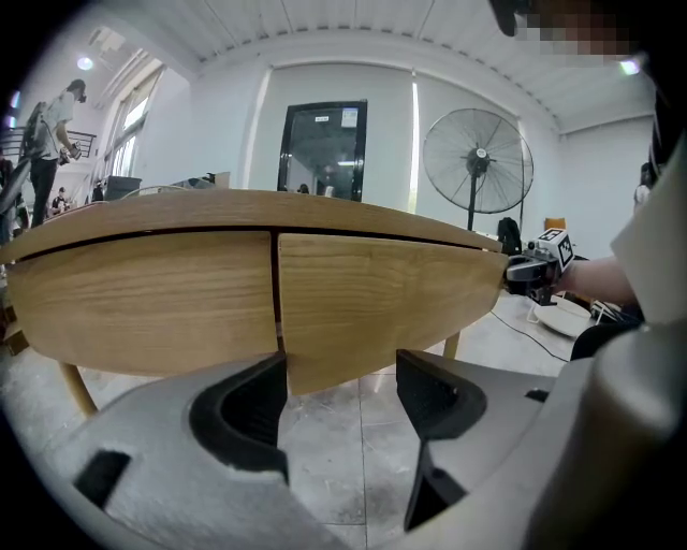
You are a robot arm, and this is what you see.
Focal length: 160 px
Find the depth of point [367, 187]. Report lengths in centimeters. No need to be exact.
155 cm.
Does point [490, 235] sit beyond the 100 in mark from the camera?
No.
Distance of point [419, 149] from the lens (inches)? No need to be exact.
55 in.
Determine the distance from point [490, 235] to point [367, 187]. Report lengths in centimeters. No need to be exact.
165 cm.
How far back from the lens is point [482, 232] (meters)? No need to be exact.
1.59 m.
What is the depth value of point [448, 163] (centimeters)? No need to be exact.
88 cm.
